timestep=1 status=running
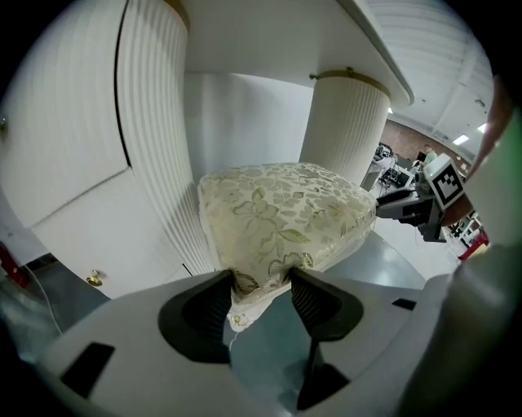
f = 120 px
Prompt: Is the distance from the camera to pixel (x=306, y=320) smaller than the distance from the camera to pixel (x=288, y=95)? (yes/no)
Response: yes

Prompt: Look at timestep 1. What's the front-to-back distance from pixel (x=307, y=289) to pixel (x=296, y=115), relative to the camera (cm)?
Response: roughly 44.1 centimetres

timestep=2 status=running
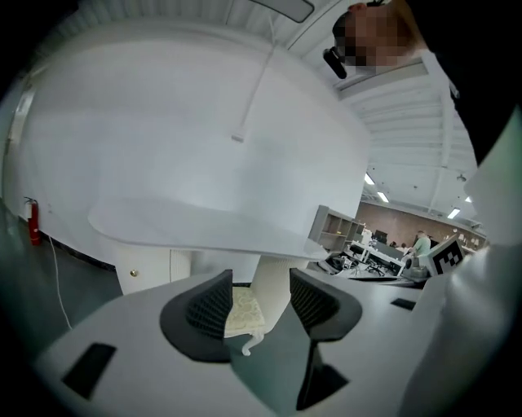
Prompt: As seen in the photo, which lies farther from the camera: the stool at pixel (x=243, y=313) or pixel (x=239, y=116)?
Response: pixel (x=239, y=116)

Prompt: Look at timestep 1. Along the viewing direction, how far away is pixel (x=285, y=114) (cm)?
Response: roughly 49.6 centimetres

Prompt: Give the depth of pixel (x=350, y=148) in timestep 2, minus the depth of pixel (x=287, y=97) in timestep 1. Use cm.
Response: 88.7 centimetres

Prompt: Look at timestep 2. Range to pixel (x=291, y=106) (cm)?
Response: roughly 88.5 centimetres

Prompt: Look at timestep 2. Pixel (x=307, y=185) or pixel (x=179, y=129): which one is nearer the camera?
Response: pixel (x=179, y=129)

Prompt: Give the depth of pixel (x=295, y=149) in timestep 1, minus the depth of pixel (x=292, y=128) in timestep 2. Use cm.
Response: -28.4 centimetres

